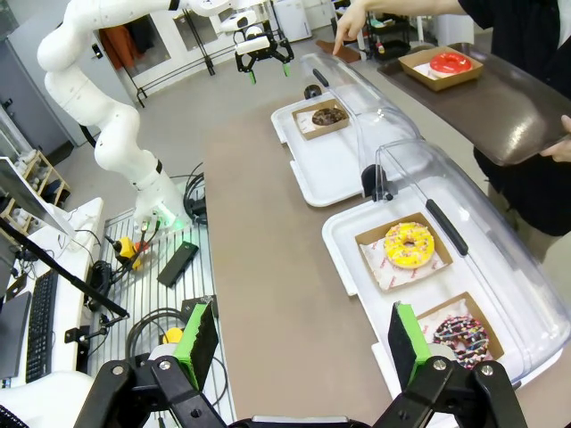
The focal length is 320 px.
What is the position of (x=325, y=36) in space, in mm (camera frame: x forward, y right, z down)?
(3461, 475, -2246)

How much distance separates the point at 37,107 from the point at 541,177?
176.18 inches

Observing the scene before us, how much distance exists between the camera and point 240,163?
0.906m

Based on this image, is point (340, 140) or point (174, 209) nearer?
point (340, 140)

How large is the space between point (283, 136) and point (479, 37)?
3524 mm

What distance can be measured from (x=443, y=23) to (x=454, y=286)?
10.180 ft

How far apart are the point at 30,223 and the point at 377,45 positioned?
3.449 m

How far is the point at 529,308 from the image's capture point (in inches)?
16.98

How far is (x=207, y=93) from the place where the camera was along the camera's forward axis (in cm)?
319.1

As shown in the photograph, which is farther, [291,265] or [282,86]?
[282,86]

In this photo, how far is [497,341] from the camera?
398 mm

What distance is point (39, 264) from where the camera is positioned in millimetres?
1027

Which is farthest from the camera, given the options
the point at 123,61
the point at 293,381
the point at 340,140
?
the point at 123,61

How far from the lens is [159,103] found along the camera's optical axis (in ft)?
11.348

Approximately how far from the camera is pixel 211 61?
366.7cm

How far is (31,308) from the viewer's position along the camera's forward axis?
861 mm

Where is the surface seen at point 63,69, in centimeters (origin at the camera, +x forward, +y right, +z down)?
(59.7, -54.6, -37.2)

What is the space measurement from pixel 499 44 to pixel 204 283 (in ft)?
2.998

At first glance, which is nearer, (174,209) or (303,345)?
(303,345)

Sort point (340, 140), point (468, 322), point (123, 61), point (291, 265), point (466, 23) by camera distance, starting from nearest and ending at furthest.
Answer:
point (468, 322) → point (291, 265) → point (340, 140) → point (466, 23) → point (123, 61)

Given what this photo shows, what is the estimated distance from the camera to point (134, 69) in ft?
11.258

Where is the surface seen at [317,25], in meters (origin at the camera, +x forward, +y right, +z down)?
(3.606, 0.399, -2.510)

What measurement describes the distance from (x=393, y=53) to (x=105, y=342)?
3162mm
